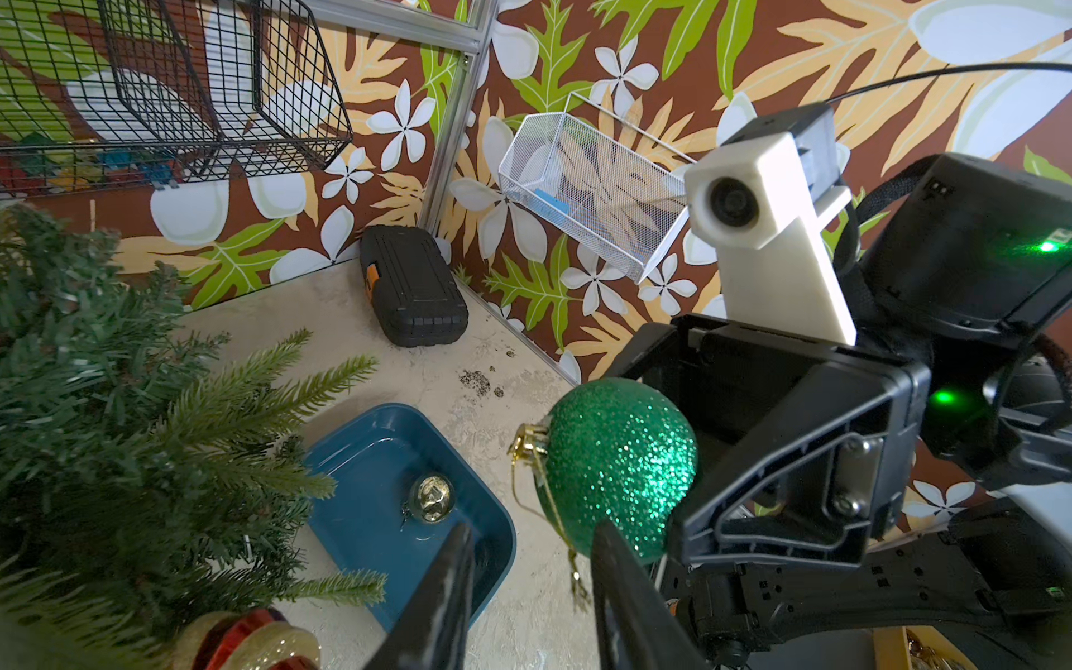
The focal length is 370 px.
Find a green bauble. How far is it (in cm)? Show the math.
Pixel: (620, 434)
Opposite edges: (545, 460), (693, 476)
Apparent size = sqrt((693 - 545)^2 + (476 - 460)^2) = 149 px
True size: about 4.5 cm
Depth = focal length * true size / apparent size = 370 * 4.5 / 149 = 11.2 cm
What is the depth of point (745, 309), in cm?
17.7
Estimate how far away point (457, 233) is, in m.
0.856
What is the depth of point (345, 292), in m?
0.662
